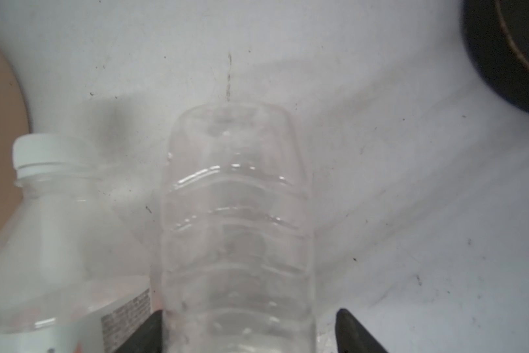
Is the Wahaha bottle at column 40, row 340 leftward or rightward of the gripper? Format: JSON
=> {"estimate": "left"}
